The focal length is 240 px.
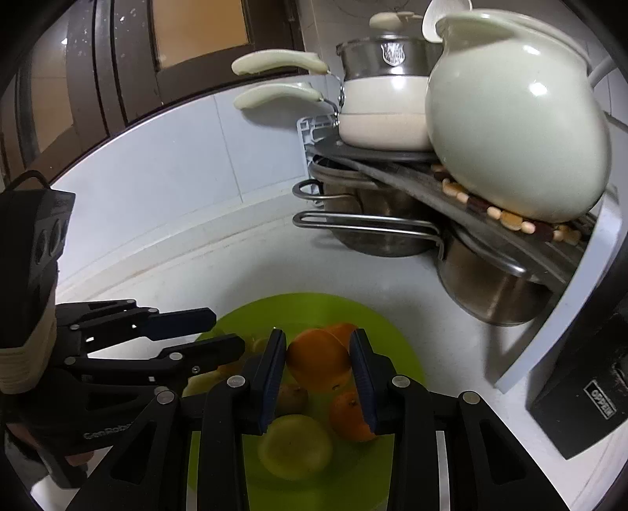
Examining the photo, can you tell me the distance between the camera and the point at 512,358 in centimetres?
16.4

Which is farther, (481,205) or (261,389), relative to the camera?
(481,205)

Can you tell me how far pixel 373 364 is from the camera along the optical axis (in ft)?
0.292

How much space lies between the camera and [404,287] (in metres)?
0.261

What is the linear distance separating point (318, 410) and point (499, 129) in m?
0.222

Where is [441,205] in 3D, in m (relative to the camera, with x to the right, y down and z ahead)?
(0.086, -0.045, 0.149)

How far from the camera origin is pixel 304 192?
0.889ft

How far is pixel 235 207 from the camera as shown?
391 mm

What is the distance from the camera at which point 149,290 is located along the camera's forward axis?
32.4cm

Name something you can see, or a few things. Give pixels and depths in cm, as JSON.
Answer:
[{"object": "orange", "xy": [317, 363], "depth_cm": 10.9}]

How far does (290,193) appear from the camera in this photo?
1.338ft

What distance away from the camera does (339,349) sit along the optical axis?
0.114 metres

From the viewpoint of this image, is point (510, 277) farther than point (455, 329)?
No

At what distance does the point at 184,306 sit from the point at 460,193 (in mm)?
329

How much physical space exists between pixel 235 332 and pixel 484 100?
27.0 centimetres

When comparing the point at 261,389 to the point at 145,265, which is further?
the point at 145,265

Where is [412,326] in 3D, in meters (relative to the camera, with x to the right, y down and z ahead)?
(0.093, 0.054, 0.220)

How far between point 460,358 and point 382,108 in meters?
0.251
